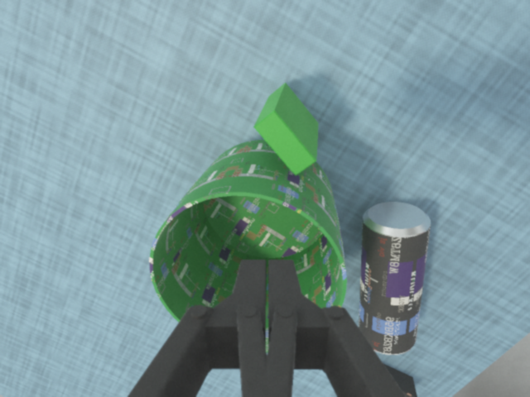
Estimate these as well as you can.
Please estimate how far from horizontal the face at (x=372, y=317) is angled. Approximately 41°
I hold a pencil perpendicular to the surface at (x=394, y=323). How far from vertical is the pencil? Approximately 2°
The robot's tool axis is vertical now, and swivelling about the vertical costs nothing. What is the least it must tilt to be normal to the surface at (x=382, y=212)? Approximately 90°
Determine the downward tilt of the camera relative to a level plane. Approximately 62°
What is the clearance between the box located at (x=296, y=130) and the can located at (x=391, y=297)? Approximately 8 cm
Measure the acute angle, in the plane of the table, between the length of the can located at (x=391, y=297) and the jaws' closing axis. Approximately 86°
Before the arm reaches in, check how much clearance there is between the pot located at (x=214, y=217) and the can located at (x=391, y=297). Approximately 2 cm
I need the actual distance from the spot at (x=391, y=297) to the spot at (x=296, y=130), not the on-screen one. Approximately 17 cm
